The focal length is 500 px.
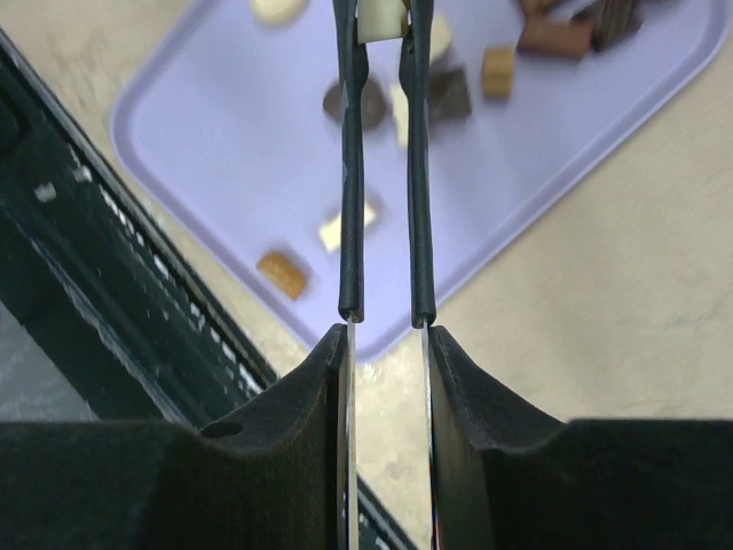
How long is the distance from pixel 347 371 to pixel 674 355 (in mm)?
269

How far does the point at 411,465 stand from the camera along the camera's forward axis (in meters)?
0.343

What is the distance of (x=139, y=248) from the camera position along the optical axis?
333 mm

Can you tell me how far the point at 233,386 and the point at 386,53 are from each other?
0.771 ft

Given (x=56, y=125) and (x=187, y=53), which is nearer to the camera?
(x=187, y=53)

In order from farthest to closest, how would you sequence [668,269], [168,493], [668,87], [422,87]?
[668,269] > [668,87] > [422,87] > [168,493]

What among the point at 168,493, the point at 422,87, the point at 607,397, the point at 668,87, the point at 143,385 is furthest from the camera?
the point at 143,385

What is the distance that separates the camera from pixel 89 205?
0.331m

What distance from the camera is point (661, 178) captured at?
0.279m

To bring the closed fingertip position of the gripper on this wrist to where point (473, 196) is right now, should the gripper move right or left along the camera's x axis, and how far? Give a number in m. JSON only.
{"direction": "right", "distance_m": 0.057}

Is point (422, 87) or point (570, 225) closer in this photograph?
point (422, 87)

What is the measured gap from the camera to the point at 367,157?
0.975ft

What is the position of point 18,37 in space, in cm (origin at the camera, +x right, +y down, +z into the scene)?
(-21.2, -14.5, 31.6)

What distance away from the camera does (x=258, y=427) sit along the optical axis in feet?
0.243

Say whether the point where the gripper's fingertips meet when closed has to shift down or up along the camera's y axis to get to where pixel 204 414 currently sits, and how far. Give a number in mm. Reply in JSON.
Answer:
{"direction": "down", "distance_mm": 80}

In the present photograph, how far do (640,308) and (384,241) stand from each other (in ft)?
0.538

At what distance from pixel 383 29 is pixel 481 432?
126mm

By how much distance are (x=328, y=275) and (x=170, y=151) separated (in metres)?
0.123

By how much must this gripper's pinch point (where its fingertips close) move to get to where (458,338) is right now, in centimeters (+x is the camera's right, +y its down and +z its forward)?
(5.3, 2.3, 16.9)

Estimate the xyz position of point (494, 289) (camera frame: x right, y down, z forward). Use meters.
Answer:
(0.080, 0.009, 0.307)

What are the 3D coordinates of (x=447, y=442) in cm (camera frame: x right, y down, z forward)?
(1.4, 3.0, 8.7)

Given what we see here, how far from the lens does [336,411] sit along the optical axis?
99 millimetres

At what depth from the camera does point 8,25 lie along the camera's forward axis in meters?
0.316

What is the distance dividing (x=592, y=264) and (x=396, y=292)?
121mm

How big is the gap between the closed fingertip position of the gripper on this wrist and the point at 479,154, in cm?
17.4

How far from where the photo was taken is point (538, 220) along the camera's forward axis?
29.4cm

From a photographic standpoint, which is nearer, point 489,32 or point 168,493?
point 168,493
